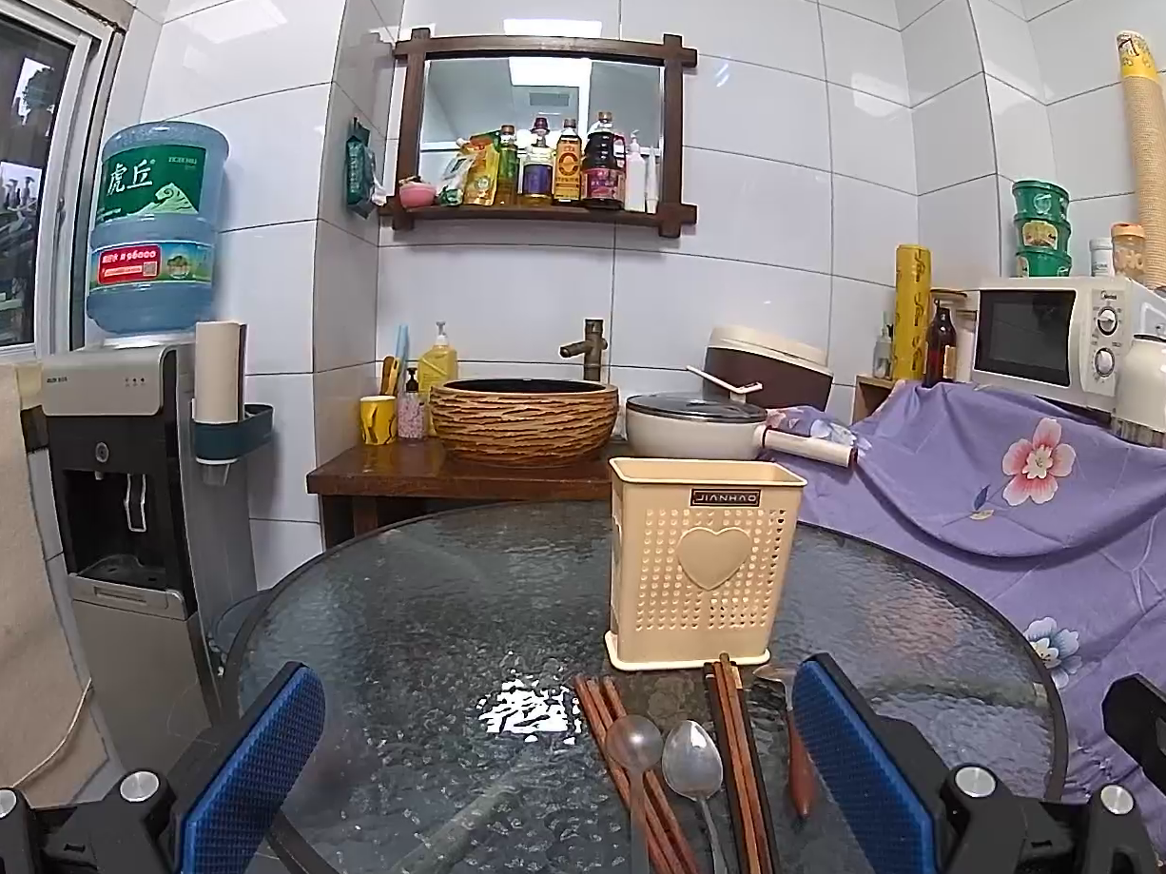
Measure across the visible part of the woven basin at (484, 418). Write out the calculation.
Real span ≈ 35.1 cm
Edges: (433, 422), (614, 422)
Span in pixels = 614 − 433 = 181 px
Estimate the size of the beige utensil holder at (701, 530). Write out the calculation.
Real span ≈ 16.5 cm
Edges: (703, 662), (708, 460)
Span in pixels = √((708 − 703)² + (662 − 460)²) = 202 px
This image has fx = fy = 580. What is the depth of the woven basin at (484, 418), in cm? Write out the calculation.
Depth = focal length × real span ÷ span in pixels = 580 × 35.1 ÷ 181 = 112.5 cm
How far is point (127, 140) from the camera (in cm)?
65.4
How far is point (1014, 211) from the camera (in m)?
0.955
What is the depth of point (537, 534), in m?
0.751
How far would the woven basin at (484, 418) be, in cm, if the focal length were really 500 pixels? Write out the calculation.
Depth = focal length × real span ÷ span in pixels = 500 × 35.1 ÷ 181 = 97.0 cm
